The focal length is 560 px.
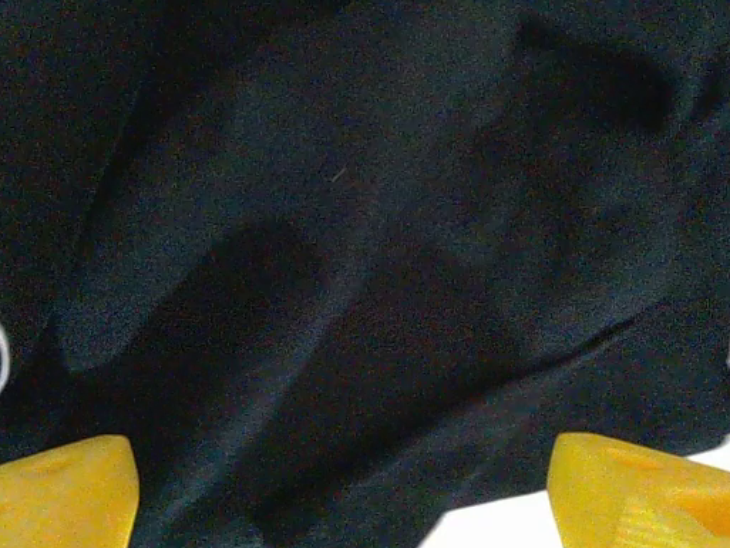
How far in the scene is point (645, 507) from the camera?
0.230 feet

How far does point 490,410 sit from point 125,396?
0.108m

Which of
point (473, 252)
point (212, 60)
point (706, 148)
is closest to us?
point (212, 60)

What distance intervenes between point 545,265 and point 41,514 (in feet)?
0.500

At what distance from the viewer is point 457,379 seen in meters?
0.178

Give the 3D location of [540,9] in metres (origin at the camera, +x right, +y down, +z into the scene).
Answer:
(0.051, -0.077, 0.161)

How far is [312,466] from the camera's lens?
0.544 feet

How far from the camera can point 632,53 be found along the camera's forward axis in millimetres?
175

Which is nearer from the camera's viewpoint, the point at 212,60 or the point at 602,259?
the point at 212,60

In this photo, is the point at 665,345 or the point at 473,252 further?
the point at 665,345

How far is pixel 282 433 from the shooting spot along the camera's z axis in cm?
16.1

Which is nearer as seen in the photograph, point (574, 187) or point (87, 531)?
point (87, 531)

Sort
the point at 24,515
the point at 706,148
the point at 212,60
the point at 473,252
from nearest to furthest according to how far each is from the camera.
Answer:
the point at 24,515 < the point at 212,60 < the point at 473,252 < the point at 706,148

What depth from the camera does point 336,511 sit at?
16.6cm

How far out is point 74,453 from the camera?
0.269 feet

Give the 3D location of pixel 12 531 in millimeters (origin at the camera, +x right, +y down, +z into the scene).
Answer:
(-40, 29, 62)

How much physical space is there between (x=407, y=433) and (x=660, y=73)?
0.138m

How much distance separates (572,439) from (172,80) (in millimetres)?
112

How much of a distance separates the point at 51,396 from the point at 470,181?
0.127 meters

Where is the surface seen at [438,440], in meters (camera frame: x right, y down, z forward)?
(0.023, 0.051, 0.176)

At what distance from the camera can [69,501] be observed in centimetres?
7.2

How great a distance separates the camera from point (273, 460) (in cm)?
16.1
